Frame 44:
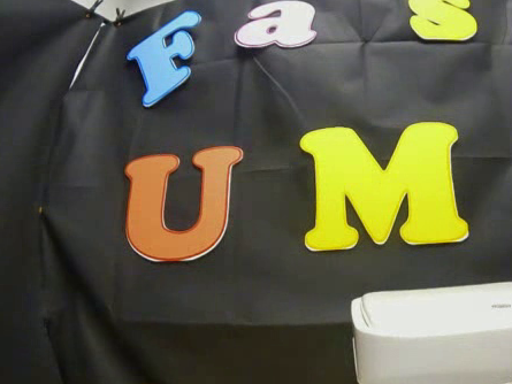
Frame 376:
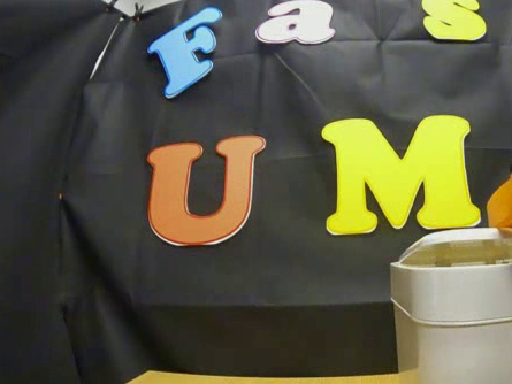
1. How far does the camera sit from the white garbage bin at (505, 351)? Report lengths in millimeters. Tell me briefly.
Roughly 182 mm.
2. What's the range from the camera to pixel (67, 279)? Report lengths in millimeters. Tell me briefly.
Around 828 mm.
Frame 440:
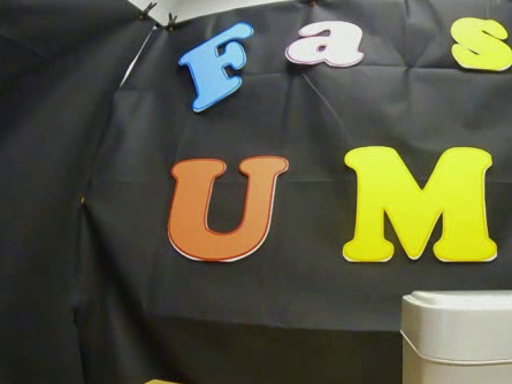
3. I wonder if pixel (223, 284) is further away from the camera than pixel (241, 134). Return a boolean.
False
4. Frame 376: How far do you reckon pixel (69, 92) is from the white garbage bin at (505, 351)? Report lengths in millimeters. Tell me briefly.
Around 1164 mm.
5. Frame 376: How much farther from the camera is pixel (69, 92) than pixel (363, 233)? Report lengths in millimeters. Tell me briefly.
213 mm more distance.
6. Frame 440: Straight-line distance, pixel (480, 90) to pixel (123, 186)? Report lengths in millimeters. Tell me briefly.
It's about 970 mm.
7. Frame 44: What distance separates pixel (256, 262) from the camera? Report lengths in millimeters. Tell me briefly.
Looks like 744 mm.
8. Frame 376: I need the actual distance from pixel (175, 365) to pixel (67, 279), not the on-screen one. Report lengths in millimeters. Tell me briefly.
The distance is about 368 mm.
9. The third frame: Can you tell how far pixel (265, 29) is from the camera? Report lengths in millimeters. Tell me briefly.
That's 1066 mm.
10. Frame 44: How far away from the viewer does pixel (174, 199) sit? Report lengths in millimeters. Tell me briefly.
Roughly 843 mm.
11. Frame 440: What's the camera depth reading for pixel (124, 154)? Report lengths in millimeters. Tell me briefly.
It's 973 mm away.
